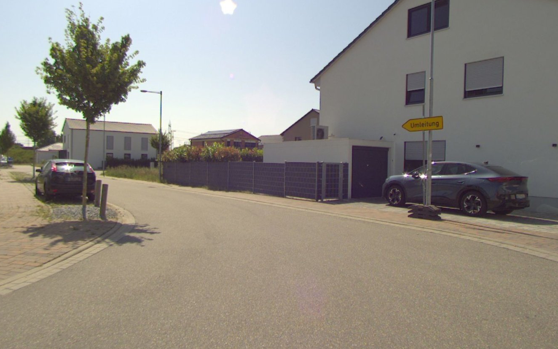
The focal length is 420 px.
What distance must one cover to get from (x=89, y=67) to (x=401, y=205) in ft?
35.3

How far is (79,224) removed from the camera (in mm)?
9655

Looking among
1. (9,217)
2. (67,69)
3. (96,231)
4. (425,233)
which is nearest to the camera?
(96,231)

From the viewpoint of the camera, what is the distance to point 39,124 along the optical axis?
27.2 metres

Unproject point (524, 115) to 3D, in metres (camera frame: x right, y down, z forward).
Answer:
(8.45, -1.95, 14.98)

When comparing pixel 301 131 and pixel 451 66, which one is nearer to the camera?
pixel 451 66

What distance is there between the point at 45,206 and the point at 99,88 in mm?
4373

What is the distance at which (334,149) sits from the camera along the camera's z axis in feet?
58.9

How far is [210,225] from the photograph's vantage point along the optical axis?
33.8ft

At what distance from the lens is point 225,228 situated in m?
9.80

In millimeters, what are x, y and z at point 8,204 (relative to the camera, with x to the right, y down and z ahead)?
(-8560, 910, 12752)

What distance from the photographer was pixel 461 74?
16.7m

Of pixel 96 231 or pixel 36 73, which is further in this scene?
pixel 36 73

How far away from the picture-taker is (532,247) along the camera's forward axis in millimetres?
7936

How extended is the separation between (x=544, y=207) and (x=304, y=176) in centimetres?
823

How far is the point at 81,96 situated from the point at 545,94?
14891mm

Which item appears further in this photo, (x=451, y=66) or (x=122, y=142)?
(x=122, y=142)

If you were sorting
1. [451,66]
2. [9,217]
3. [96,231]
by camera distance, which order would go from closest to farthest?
[96,231], [9,217], [451,66]

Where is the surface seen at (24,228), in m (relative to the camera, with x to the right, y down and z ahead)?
(-5.50, 1.12, 8.73)

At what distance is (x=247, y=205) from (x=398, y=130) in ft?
27.3

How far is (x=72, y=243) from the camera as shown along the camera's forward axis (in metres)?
7.61

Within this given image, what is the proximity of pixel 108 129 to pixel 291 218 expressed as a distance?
61576mm

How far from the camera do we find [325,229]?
9.69 m
